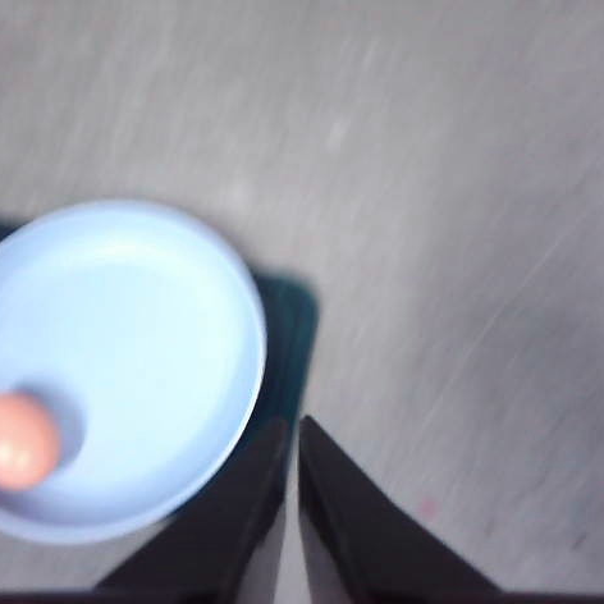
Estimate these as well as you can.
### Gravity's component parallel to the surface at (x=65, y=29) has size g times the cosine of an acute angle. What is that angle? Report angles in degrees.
About 90 deg

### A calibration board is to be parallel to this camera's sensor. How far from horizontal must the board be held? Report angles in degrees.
About 23 deg

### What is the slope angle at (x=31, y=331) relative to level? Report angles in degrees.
About 6 deg

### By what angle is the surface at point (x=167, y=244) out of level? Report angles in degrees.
About 43 deg

